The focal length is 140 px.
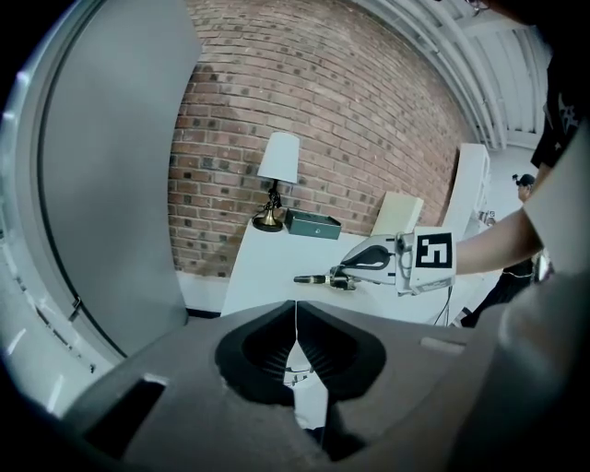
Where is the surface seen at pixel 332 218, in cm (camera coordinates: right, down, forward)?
(19.3, -8.1, 71.5)

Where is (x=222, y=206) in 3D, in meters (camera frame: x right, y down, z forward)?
(-0.346, -0.134, 0.610)

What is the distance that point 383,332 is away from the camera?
57 millimetres

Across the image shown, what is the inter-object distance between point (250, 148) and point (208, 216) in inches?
14.61

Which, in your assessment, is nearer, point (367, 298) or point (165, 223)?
point (367, 298)

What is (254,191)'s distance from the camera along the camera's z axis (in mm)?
620

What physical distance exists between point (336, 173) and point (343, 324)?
0.731 meters

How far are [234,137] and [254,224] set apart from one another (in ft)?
1.298

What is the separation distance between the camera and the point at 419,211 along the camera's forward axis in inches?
23.14

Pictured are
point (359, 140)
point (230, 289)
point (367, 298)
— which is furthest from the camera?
point (359, 140)

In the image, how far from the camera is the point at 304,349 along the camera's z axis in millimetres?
90

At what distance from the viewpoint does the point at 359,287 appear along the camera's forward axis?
343 mm

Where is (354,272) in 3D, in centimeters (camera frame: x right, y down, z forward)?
(11.0, 7.2, 24.5)

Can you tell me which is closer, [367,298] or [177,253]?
[367,298]

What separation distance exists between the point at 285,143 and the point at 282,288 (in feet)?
1.573

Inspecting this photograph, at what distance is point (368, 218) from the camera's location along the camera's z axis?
0.831 m

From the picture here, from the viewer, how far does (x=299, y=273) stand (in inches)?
13.69

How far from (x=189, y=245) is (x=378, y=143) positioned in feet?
3.939

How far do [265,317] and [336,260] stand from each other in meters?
0.415

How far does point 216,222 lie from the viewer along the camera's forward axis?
632mm

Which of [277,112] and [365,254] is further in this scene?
[277,112]

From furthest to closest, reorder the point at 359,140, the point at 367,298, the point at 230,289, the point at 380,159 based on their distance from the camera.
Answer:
the point at 380,159 > the point at 359,140 > the point at 367,298 > the point at 230,289

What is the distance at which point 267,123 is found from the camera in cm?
51.5
